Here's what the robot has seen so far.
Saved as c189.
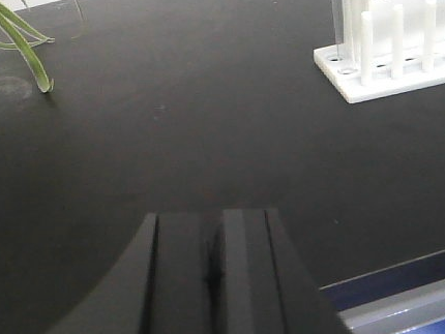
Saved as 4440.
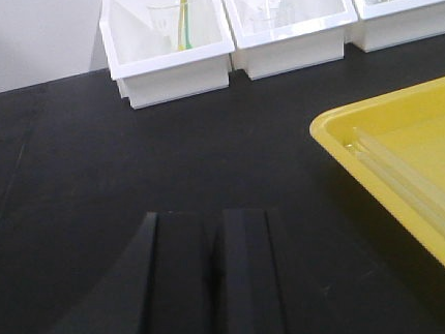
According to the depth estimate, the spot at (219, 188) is four hundred sixty-six millimetres from the camera.
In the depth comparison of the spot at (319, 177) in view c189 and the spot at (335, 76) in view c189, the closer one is the spot at (319, 177) in view c189.
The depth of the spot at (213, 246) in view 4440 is one hundred four millimetres.
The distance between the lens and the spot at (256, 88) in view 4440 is six hundred forty-seven millimetres.
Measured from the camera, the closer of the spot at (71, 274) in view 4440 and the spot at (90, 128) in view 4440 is the spot at (71, 274) in view 4440.
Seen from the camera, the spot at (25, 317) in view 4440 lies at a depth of three hundred seventy-two millimetres.
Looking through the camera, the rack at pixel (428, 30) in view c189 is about four hundred thirty-three millimetres away.
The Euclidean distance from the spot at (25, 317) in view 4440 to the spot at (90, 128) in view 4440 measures three hundred four millimetres.
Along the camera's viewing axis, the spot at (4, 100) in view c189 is five hundred sixty-nine millimetres out.
